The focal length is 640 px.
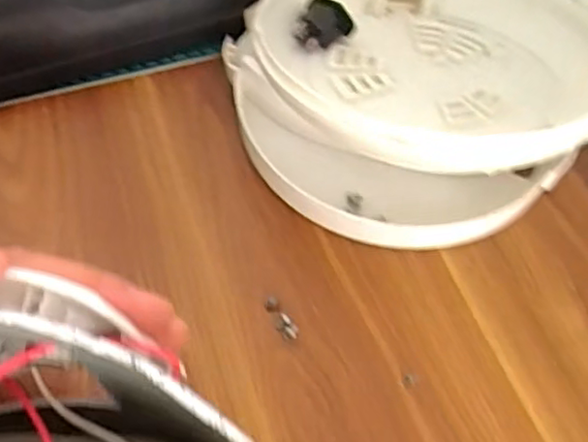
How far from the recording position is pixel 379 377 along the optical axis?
1.059 ft

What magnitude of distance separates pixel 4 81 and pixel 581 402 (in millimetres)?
394

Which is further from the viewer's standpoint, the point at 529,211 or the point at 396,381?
the point at 529,211

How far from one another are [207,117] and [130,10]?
0.277 feet

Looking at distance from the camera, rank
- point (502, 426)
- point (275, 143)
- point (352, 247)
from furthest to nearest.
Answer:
point (275, 143), point (352, 247), point (502, 426)

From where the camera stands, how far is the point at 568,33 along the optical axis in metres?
0.406

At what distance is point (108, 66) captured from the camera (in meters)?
0.435

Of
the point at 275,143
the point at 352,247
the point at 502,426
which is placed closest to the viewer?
the point at 502,426

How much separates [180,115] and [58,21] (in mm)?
94

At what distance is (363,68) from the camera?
0.380 metres

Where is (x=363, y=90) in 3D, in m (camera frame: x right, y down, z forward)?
(0.040, -0.074, 0.366)

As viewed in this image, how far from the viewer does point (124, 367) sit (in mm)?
161

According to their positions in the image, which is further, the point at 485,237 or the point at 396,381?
the point at 485,237

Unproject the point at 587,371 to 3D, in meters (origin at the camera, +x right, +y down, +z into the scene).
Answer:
(0.158, 0.081, 0.336)

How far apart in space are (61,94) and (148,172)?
0.084 metres

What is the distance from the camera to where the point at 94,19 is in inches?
16.34

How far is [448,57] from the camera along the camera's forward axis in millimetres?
398

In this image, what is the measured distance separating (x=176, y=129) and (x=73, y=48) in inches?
3.36

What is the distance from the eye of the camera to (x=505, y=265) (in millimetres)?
360

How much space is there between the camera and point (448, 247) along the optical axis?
1.200 feet

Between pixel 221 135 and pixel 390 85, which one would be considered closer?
pixel 390 85

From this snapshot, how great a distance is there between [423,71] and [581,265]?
148 millimetres

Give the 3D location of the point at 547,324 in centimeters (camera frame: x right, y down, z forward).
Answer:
(14.0, 5.7, 34.7)
